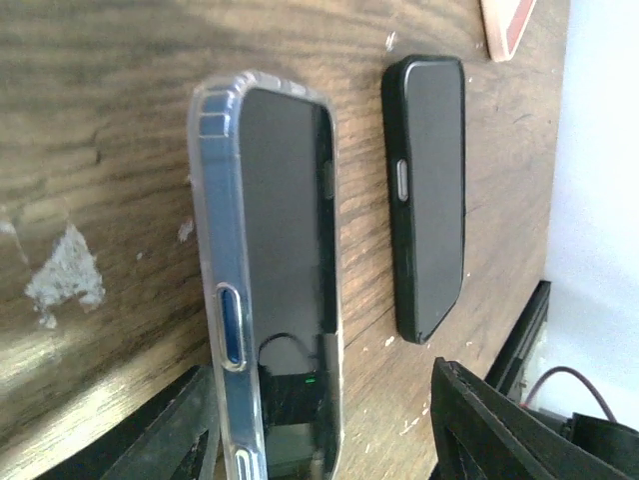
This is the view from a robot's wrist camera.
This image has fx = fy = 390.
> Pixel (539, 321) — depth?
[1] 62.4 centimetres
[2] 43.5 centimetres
1
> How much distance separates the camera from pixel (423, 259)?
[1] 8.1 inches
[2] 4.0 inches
1
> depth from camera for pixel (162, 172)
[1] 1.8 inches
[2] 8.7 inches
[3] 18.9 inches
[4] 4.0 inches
4
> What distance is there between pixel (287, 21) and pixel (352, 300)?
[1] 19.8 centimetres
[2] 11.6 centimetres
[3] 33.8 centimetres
2
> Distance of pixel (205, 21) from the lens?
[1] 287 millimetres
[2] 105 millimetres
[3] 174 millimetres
2
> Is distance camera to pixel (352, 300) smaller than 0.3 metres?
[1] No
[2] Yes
2
